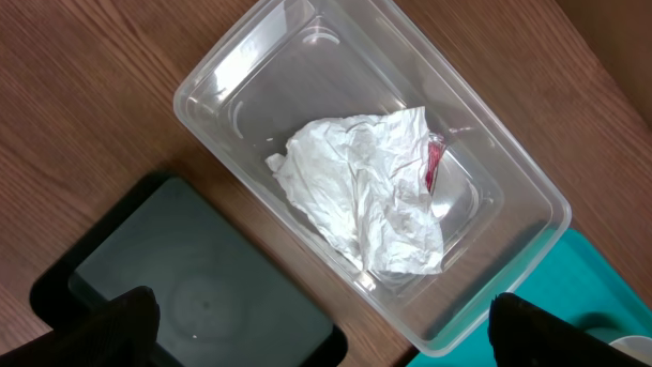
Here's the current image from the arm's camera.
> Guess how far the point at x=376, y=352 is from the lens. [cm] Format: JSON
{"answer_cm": 40.6}
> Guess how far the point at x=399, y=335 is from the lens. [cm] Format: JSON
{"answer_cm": 40.7}
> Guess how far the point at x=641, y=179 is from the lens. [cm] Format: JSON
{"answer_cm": 43.2}
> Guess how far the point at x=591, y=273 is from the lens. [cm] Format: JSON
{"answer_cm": 43.1}
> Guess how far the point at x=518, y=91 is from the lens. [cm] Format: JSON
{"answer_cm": 40.6}
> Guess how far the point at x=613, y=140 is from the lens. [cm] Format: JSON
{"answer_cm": 42.4}
